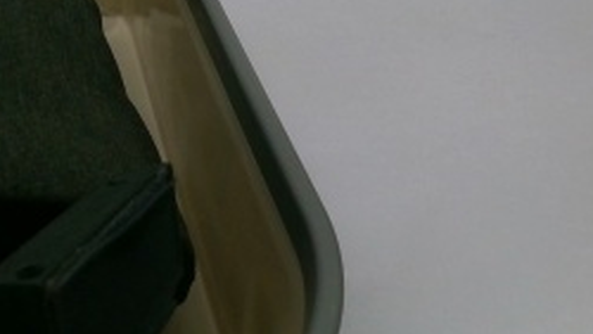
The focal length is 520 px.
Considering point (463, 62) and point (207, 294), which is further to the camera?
point (463, 62)

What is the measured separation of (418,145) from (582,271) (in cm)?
9.1

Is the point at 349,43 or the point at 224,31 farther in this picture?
the point at 349,43

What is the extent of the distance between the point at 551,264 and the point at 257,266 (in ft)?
0.477

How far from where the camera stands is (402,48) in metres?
0.306

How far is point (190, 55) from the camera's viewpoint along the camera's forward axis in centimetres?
15.1

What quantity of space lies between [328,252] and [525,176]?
18.9cm

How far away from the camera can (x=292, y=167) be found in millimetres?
99

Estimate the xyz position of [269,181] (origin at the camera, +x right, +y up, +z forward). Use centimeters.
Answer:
(-0.5, -0.3, 10.4)

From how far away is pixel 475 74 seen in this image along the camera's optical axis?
29.8 cm

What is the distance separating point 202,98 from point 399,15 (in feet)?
0.749

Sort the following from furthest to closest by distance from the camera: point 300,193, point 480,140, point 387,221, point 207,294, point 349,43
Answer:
point 349,43 > point 480,140 > point 387,221 > point 207,294 > point 300,193

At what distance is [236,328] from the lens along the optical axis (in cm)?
15.1

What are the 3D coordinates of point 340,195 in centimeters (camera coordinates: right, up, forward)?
(1.9, -1.2, 22.0)

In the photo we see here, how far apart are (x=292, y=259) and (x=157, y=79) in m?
0.142

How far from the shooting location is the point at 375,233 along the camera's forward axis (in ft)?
0.683

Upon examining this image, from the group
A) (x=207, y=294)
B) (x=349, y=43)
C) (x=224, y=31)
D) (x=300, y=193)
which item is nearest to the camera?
(x=300, y=193)

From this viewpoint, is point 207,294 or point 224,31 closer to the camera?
point 224,31

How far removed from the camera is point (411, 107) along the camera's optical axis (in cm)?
26.7

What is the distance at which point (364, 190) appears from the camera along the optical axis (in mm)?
223

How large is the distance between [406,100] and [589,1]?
0.815 feet

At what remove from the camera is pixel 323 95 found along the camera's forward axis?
0.870 feet

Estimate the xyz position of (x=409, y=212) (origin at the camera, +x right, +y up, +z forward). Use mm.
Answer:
(49, -19, 218)
